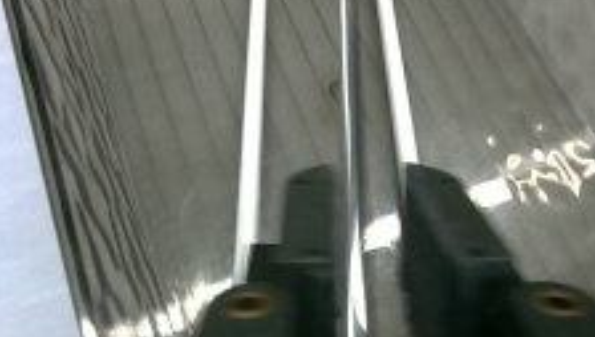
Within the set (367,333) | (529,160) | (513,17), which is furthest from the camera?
(513,17)

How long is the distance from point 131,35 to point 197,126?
0.045 metres

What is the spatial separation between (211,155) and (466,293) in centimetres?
12.8

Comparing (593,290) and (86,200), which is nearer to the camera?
(86,200)

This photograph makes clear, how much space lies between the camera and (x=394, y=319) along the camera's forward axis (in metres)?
0.168

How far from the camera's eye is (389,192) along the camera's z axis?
0.185 meters

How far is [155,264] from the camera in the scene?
176 mm

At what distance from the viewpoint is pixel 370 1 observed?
21.4 centimetres

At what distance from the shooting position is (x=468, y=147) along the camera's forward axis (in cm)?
19.0

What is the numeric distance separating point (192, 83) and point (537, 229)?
12.4 cm

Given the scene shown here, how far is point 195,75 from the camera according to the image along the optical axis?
20.3 cm

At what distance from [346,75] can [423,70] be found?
0.091 feet

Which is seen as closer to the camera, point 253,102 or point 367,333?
point 367,333

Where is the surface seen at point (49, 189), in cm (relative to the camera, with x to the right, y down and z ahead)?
(-4.5, 0.4, 10.7)

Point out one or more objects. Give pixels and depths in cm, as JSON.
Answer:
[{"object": "metal chopstick", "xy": [351, 120], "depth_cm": 19.3}]

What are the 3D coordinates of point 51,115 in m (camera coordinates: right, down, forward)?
(-0.050, -0.011, 0.120)

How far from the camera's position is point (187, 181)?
7.35 inches

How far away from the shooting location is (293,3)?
0.214 meters
